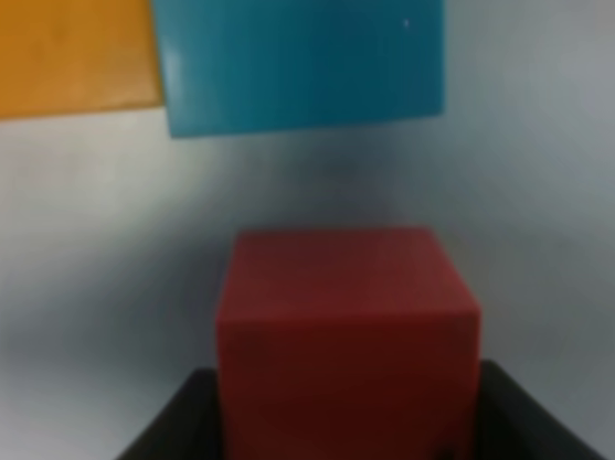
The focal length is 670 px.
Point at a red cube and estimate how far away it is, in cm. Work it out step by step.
Pixel: (348, 328)
Endpoints: (219, 361), (478, 361)
Apparent size = 478 − 219 = 259 px
Actual size ≈ 4.0 cm
Distance from the camera = focal length × actual size ÷ apparent size = 670 × 4.0 ÷ 259 = 10.3 cm
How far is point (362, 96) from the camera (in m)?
0.099
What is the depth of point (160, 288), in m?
0.139
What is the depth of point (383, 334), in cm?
10.3
